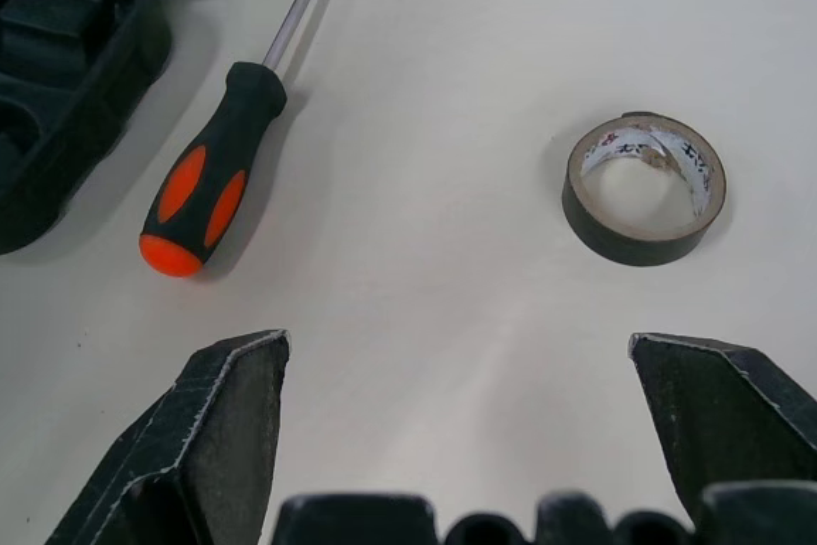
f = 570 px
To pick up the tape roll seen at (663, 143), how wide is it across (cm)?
5.2 centimeters

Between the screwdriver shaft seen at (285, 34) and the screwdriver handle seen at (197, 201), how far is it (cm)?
9.6 centimeters

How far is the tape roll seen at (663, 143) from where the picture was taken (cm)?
19.3 centimeters

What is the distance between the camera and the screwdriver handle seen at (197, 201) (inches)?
7.8 inches

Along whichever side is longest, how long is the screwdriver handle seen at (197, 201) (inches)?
3.5 inches

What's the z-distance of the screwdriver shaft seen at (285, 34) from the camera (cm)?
24.2 centimeters

